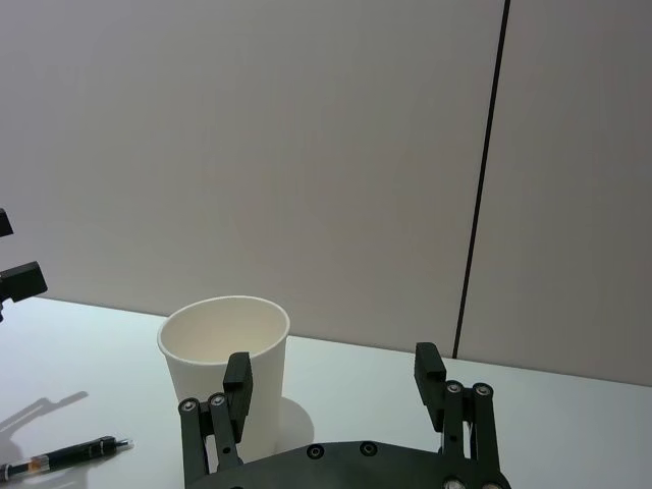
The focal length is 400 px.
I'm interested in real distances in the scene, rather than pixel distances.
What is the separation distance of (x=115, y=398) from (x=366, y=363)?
0.802 feet

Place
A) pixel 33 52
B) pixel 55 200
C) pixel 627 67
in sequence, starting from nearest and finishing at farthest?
pixel 627 67 → pixel 33 52 → pixel 55 200

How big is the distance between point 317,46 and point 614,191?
28.9 centimetres

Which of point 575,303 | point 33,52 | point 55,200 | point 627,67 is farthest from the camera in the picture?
point 55,200

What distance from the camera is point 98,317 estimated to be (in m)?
0.497

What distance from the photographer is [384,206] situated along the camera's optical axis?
0.394 m

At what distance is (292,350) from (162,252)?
194mm

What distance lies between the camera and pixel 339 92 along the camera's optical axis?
0.370 m

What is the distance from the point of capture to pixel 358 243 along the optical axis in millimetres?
414

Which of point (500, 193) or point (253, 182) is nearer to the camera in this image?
point (500, 193)

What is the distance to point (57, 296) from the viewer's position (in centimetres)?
53.8

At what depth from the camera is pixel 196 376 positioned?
24.3 centimetres

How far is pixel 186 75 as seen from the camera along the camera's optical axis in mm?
400

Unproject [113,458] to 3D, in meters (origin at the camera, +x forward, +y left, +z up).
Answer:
(0.311, 0.165, -0.168)

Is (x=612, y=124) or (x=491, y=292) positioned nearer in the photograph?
(x=612, y=124)

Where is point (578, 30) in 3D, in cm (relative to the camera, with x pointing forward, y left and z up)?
(31.1, -19.9, 16.8)

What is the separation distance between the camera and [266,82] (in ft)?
1.258

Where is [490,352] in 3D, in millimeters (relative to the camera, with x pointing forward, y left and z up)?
(416, -174, -113)

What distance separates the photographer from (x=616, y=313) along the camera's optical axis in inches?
14.65

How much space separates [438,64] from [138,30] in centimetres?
29.5

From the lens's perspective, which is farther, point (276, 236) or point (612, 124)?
point (276, 236)

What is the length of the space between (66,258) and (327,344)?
0.354 m

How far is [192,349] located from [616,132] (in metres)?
0.382
